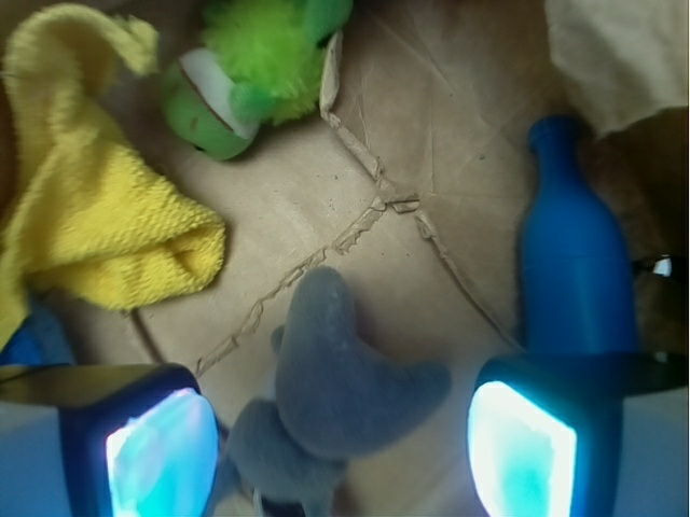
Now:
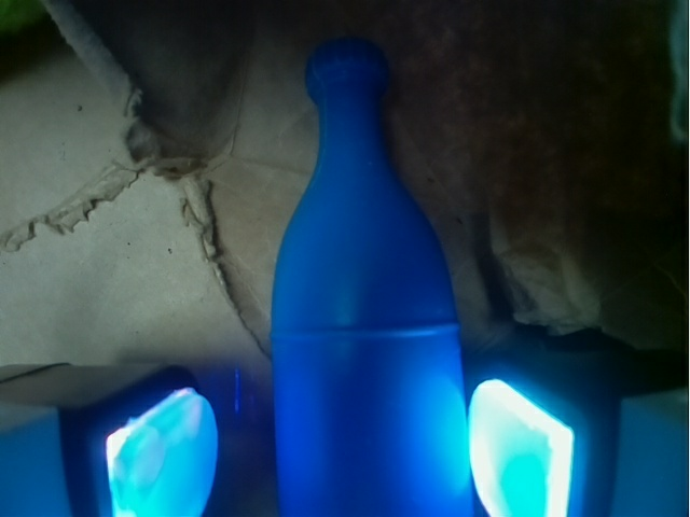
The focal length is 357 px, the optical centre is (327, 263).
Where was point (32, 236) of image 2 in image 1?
[324, 258]
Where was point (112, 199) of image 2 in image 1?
[369, 229]
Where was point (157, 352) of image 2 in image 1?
[409, 317]
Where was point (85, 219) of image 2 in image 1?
[355, 243]
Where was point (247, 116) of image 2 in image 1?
[438, 167]
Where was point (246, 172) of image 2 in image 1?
[444, 202]
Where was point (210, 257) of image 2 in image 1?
[432, 256]
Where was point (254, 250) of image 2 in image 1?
[457, 247]
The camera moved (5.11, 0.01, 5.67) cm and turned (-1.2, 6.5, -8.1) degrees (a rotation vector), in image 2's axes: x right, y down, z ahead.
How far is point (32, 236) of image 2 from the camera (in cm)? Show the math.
Same point in image 1: (324, 258)
Lens distortion: too large to triangulate
Depth by eye ≈ 7.6 cm
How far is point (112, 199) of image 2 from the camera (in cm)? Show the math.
Same point in image 1: (369, 229)
Lens distortion: too large to triangulate
Depth by eye ≈ 7.9 cm
